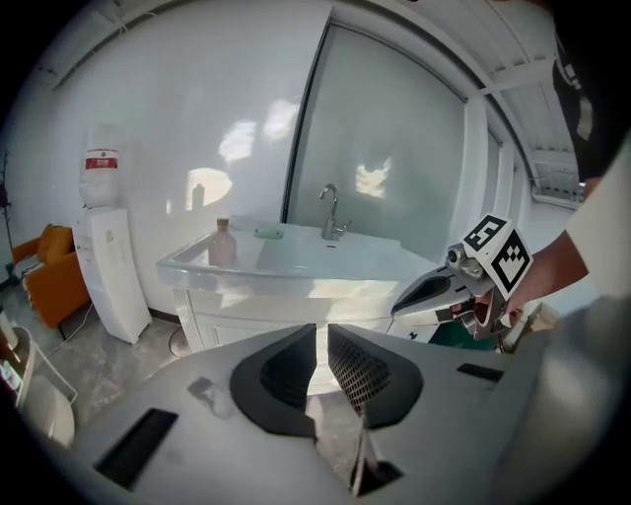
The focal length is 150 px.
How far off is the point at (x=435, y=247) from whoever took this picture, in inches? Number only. 47.0
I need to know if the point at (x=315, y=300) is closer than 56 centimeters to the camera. Yes
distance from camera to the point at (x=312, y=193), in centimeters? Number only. 86.4
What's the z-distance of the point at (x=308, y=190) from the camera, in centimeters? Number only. 85.4
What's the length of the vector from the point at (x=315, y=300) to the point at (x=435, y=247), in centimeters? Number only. 140.7
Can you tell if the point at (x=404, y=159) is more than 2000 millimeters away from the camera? No
